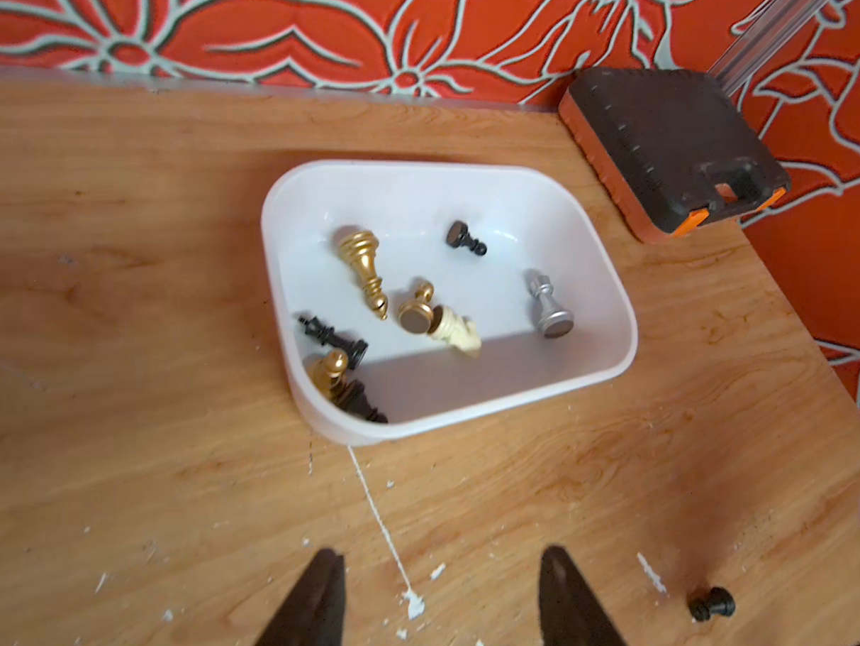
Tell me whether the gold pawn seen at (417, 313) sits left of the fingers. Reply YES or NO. YES
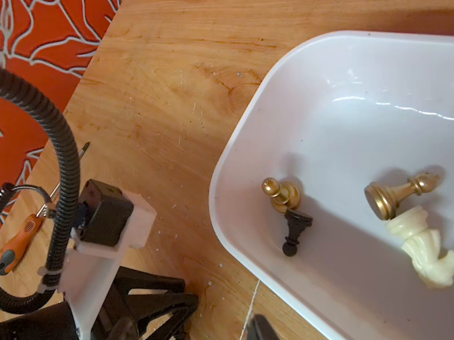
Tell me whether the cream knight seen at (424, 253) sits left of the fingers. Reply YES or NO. NO
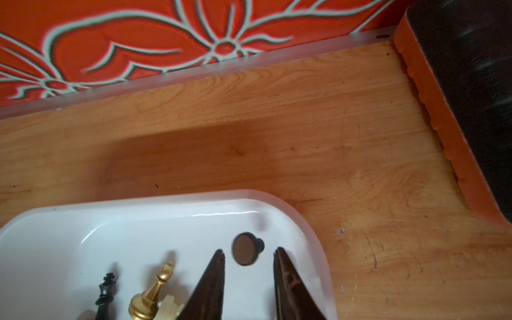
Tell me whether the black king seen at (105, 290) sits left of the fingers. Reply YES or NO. YES
